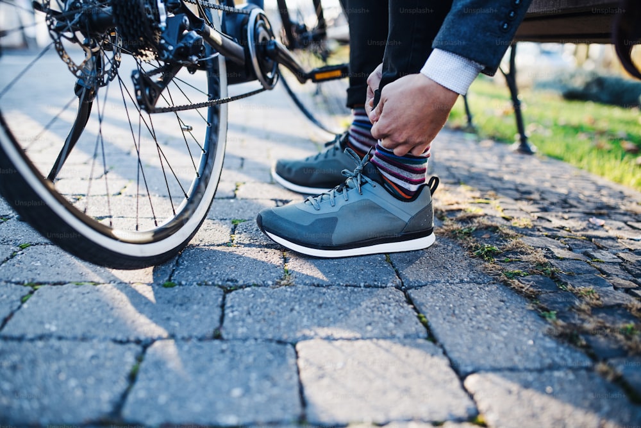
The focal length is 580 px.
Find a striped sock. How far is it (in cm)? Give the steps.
Location: (401, 171)
Endpoints: (374, 155), (424, 183)
Size in pixels = √((424 − 374)² + (183 − 155)²) = 57 px
Physical size ≈ 10.1 cm
Distance = focal length × physical size / size in pixels = 580 × 10.1 / 57 = 102.8 cm
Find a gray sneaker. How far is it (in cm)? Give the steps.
Location: (354, 218)
Endpoints: (259, 226), (433, 212)
Size in pixels = √((433 − 259)² + (226 − 212)²) = 175 px
Physical size ≈ 30.6 cm
Distance = focal length × physical size / size in pixels = 580 × 30.6 / 175 = 101.4 cm
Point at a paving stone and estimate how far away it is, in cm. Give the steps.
Location: (318, 314)
Endpoints: (226, 312), (415, 314)
Size in pixels = √((415 − 226)² + (314 − 312)²) = 189 px
Physical size ≈ 27.1 cm
Distance = focal length × physical size / size in pixels = 580 × 27.1 / 189 = 83.2 cm
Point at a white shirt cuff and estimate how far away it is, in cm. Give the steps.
Location: (451, 70)
Endpoints: (425, 62), (475, 77)
Size in pixels = √((475 − 425)² + (77 − 62)²) = 52 px
Physical size ≈ 7.6 cm
Distance = focal length × physical size / size in pixels = 580 × 7.6 / 52 = 84.8 cm
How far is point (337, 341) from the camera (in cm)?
78.9
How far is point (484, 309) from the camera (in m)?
0.869
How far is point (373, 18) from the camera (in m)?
1.206
